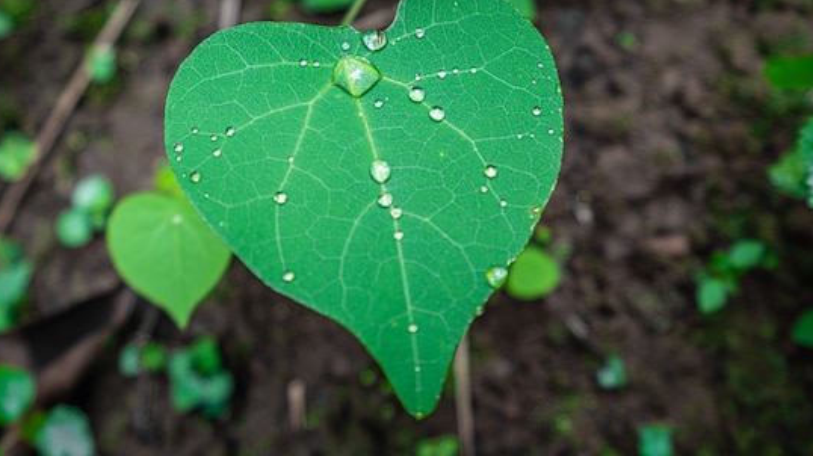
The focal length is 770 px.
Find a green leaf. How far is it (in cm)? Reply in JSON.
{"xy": [375, 165], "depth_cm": 13.1}
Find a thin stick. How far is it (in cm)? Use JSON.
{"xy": [62, 110], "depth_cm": 26.5}
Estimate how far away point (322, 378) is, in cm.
21.4
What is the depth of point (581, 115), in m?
0.219
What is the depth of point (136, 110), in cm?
25.8
